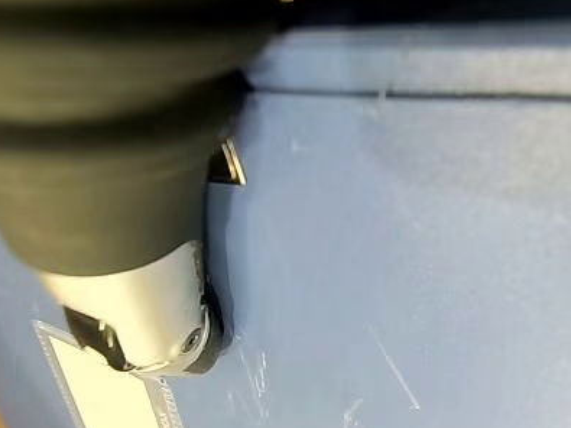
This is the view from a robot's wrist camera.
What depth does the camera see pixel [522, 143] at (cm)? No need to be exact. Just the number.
6
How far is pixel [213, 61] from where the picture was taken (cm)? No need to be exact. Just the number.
7
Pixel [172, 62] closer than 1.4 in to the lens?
No
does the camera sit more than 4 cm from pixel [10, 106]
Yes
